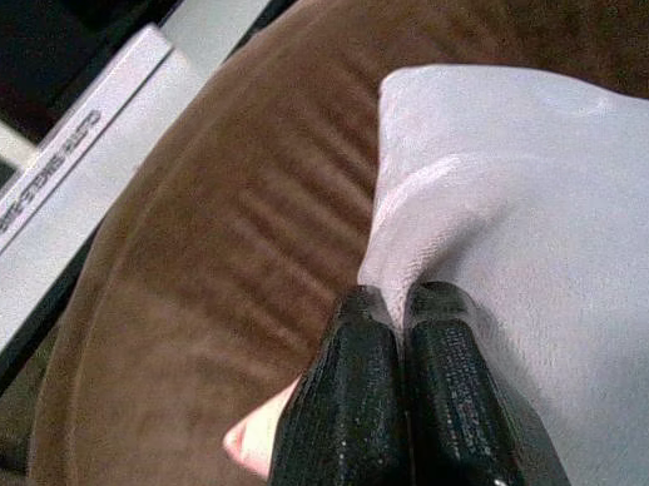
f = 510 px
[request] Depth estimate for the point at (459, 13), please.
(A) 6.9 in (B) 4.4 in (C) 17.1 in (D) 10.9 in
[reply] C
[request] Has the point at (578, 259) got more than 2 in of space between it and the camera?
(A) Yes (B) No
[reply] A
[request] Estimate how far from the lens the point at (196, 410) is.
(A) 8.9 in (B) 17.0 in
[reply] B
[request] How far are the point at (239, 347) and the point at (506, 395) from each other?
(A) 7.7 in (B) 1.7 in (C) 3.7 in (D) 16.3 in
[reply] D
